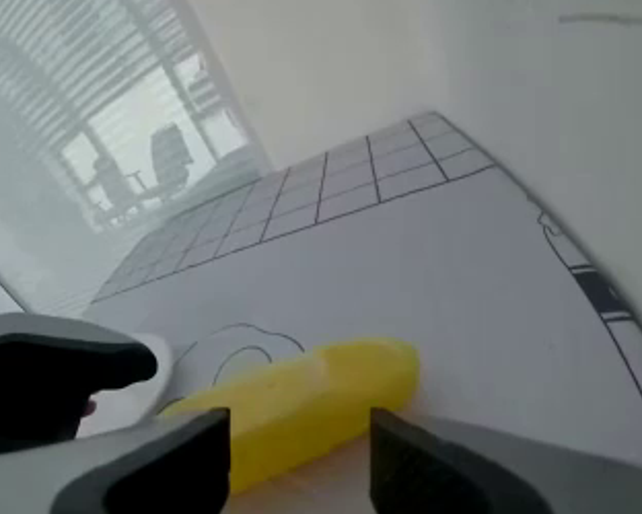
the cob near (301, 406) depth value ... 11 centimeters
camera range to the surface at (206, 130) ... 49 centimeters
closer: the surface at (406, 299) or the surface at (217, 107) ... The surface at (406, 299)
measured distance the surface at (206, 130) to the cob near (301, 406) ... 50 centimeters
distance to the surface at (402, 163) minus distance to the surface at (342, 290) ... 11 centimeters
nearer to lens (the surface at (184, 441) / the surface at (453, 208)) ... The surface at (184, 441)
